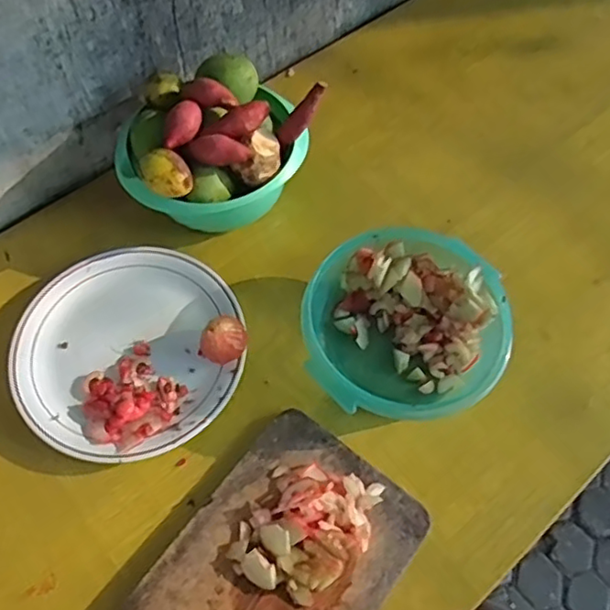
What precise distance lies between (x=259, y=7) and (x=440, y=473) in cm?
55.5

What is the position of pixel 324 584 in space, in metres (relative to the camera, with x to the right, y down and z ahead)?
(0.016, 0.227, 0.493)

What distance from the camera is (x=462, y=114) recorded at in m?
0.78

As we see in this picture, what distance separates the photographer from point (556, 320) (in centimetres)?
64.1

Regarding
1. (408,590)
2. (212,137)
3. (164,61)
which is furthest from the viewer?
(164,61)

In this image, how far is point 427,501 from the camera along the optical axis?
1.821 ft

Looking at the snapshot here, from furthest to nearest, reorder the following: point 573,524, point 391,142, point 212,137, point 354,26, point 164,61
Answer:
point 573,524 > point 354,26 > point 391,142 > point 164,61 > point 212,137

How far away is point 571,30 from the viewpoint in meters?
0.84

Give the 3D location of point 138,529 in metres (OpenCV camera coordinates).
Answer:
(-0.148, 0.200, 0.540)

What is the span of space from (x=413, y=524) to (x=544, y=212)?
386 mm

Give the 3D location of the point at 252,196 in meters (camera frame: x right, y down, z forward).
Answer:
(-0.053, -0.110, 0.618)

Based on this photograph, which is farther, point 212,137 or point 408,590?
point 212,137

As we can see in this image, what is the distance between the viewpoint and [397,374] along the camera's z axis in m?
0.61

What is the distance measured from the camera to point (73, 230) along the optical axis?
2.296ft

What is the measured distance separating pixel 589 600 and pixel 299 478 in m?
1.01

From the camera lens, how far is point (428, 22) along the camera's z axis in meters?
0.87

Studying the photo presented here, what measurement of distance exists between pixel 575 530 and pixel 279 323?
1.00 metres

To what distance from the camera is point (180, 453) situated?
22.24 inches

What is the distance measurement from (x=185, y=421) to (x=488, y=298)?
0.31 m

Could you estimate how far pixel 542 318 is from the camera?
0.64 m

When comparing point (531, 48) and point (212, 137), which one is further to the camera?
point (531, 48)

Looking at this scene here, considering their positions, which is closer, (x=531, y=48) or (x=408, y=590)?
(x=408, y=590)

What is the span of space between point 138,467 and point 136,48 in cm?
42.5
